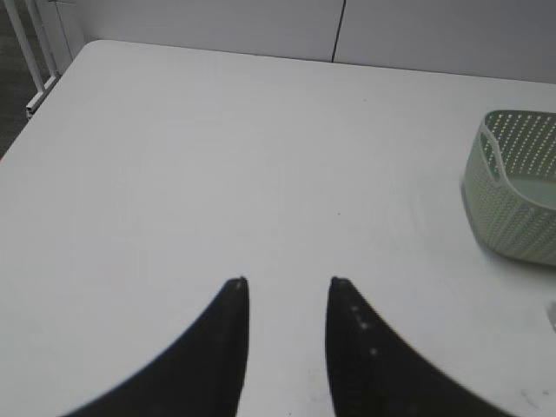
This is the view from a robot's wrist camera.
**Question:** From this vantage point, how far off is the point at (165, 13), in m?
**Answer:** 0.631

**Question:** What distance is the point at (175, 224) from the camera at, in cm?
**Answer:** 42.1

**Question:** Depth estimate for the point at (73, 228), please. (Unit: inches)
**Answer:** 16.3

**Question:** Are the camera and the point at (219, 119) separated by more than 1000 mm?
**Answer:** No

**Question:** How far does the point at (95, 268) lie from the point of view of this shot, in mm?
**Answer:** 384

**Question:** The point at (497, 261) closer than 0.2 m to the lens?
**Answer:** No

